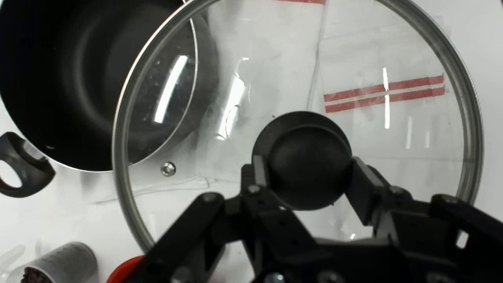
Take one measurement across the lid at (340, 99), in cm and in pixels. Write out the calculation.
Actual span: about 24.0 cm
Edges: (113, 134), (470, 80)
Apparent span = sqrt((470 - 113)^2 + (134 - 80)^2) = 361 px
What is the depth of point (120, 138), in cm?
19.7
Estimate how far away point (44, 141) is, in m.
0.355
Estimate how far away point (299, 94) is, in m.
0.384
